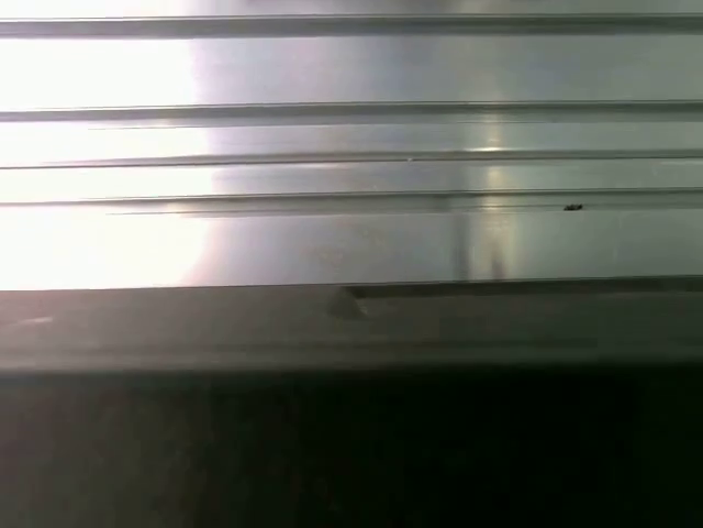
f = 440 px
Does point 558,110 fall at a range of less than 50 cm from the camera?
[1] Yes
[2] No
1
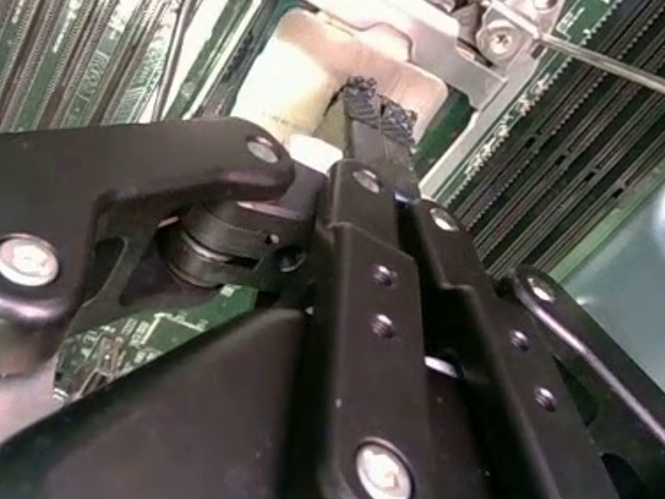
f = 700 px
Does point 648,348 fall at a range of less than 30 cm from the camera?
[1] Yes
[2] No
1
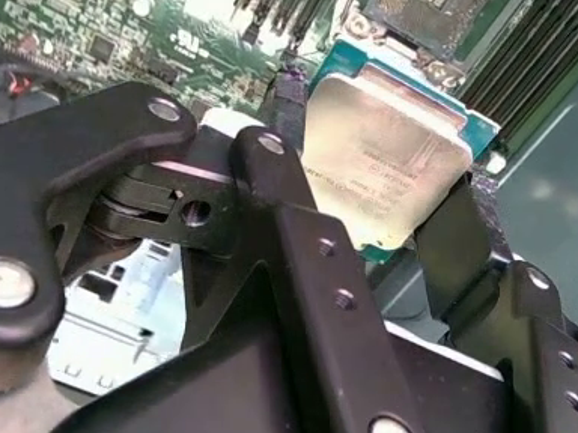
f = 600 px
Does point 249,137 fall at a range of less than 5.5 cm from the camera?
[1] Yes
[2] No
2
